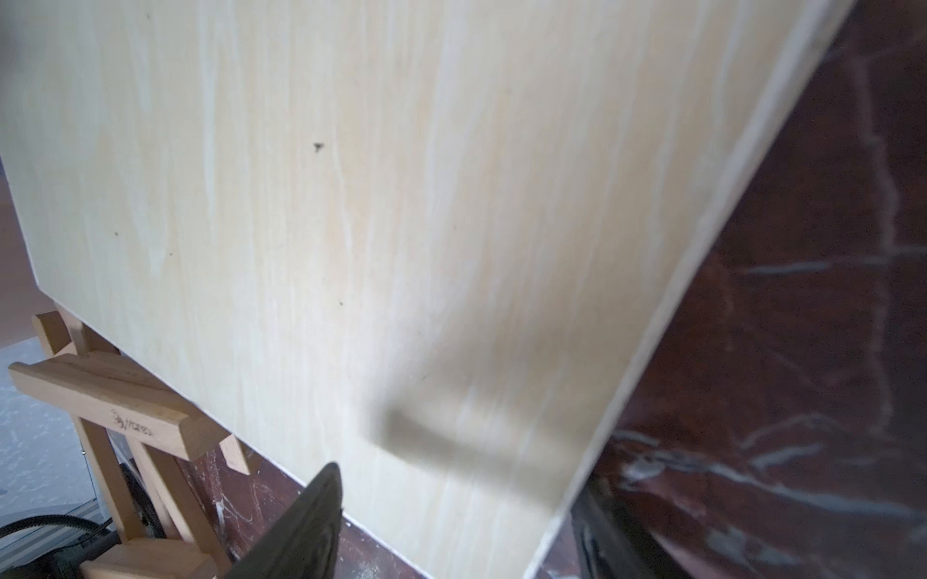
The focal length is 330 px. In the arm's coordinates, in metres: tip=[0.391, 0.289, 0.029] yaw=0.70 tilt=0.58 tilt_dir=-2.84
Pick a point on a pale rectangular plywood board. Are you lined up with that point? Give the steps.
Pale rectangular plywood board: pixel (384, 215)
Going straight down, the gripper lands at: (455, 477)
Error right in the picture ~ -0.017 m
Error up in the picture ~ 0.069 m
Picture right, in the arm's axes = (cos(yaw), sin(yaw)) = (cos(0.70), sin(0.70)) = (0.765, 0.644)
Picture up, in the arm's axes = (-sin(yaw), cos(yaw)) = (-0.644, 0.765)
Move = error right * picture right + error up * picture up = -0.017 * (0.765, 0.644) + 0.069 * (-0.644, 0.765) = (-0.057, 0.042) m
Target = tip + move = (0.391, 0.289) + (-0.057, 0.042) = (0.334, 0.331) m
Distance to move = sqrt((-0.057)**2 + 0.042**2) = 0.071 m
Lined up (within 0.02 m)? 0.071 >= 0.02, so no
